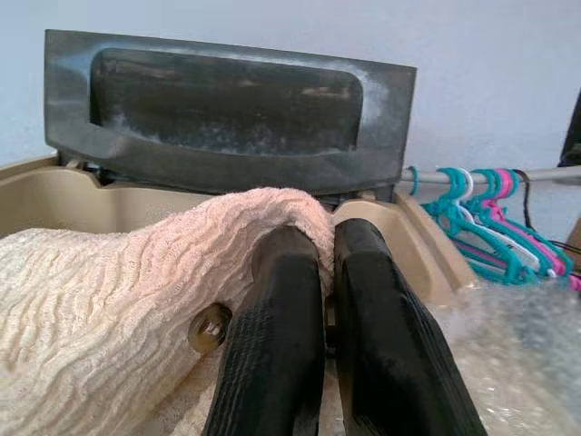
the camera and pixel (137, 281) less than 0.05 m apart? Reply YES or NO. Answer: NO
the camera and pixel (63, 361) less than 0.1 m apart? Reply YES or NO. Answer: YES
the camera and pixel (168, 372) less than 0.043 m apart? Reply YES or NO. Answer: NO
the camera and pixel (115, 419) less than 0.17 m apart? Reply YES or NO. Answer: YES
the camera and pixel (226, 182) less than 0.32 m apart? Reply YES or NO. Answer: NO
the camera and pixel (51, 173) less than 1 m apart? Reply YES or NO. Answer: YES
